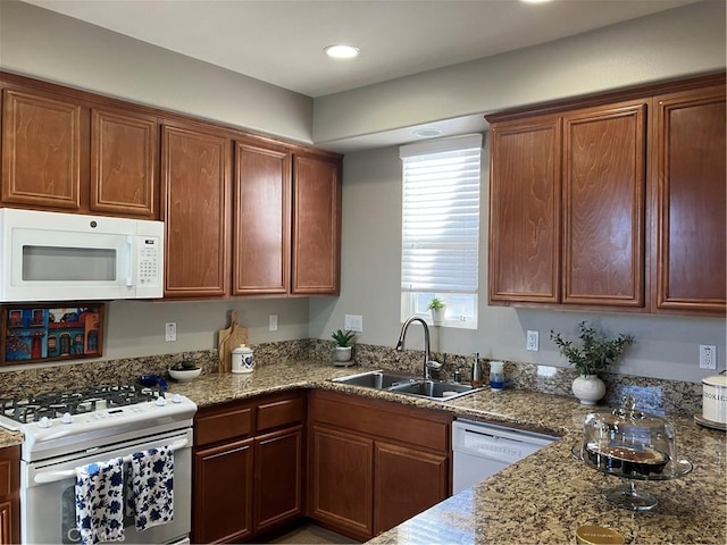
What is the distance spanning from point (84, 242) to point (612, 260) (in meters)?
2.37

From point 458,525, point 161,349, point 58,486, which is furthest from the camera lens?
point 161,349

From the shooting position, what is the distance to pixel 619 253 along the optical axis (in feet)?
8.63

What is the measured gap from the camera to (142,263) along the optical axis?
9.39 feet

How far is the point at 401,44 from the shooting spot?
290 cm

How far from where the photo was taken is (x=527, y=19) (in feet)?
8.50

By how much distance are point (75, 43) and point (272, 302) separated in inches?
77.0

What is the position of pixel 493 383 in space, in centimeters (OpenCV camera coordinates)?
(71, 61, 323)

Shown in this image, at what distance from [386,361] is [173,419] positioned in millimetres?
1559

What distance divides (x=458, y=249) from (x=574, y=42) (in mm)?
1326

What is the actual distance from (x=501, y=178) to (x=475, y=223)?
534 mm

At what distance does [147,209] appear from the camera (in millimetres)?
2988

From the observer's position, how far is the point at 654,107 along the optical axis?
8.36 ft

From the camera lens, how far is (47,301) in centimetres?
268

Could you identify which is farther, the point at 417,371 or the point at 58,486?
the point at 417,371

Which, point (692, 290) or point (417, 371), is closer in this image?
point (692, 290)

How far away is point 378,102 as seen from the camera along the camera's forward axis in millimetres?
3482

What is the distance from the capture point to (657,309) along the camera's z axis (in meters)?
2.53

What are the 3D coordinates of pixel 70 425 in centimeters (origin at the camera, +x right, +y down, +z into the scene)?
(-115, 60, 231)

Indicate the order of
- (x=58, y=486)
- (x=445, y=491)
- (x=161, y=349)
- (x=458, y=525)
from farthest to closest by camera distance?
1. (x=161, y=349)
2. (x=445, y=491)
3. (x=58, y=486)
4. (x=458, y=525)

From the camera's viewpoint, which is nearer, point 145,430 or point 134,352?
point 145,430

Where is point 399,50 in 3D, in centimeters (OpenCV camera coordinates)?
(18, -112, 297)

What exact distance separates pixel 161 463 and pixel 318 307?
1.89 meters
